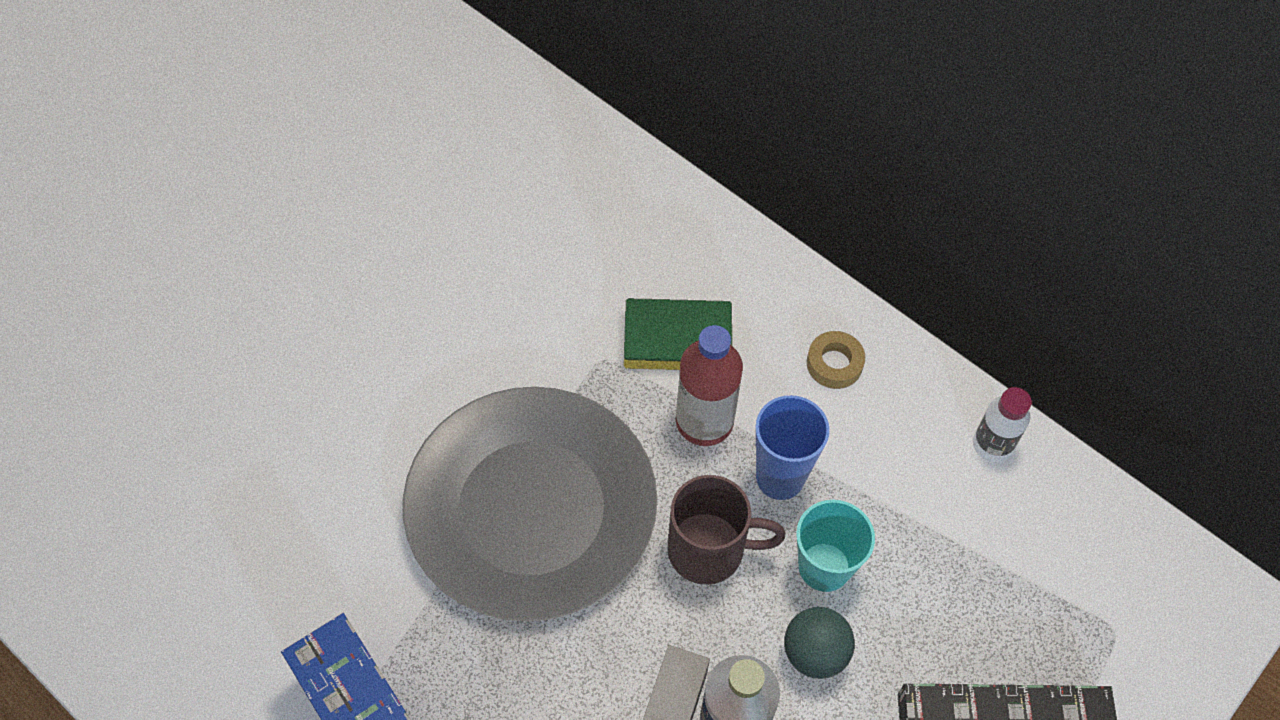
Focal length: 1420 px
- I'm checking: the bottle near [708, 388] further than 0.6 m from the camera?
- Yes
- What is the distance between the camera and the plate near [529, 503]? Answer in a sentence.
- The plate near [529, 503] sits about 1.43 m away.
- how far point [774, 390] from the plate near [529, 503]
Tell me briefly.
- Roughly 0.29 m.
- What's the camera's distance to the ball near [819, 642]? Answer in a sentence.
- It's 1.31 m away.
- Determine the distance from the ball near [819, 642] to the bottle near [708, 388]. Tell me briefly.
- roughly 0.26 m
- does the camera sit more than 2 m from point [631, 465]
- No
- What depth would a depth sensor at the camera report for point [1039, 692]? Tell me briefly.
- Roughly 1.31 m from the viewpoint.
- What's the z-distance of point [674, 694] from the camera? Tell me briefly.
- Depth: 1.29 m.
